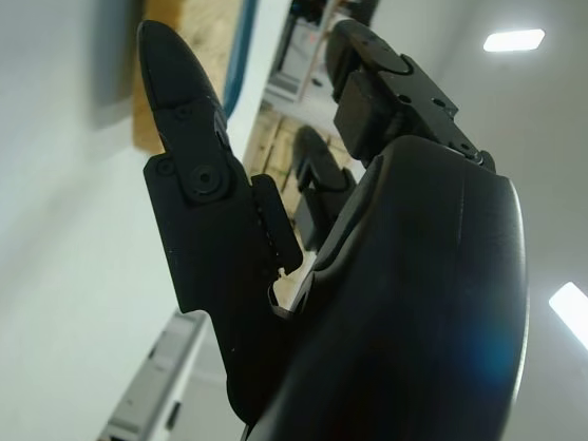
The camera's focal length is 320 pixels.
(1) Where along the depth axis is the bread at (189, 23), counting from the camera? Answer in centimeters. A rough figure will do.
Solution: 15 centimeters.
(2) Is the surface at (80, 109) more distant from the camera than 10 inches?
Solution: No
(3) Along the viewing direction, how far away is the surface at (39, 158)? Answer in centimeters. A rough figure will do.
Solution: The surface at (39, 158) sits about 14 centimeters away.
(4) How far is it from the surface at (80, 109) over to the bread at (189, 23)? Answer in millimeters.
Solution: About 68 millimeters.
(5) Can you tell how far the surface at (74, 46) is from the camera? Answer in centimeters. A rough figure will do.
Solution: 14 centimeters from the camera.
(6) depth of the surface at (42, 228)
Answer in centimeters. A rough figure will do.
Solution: Estimated at 17 centimeters.
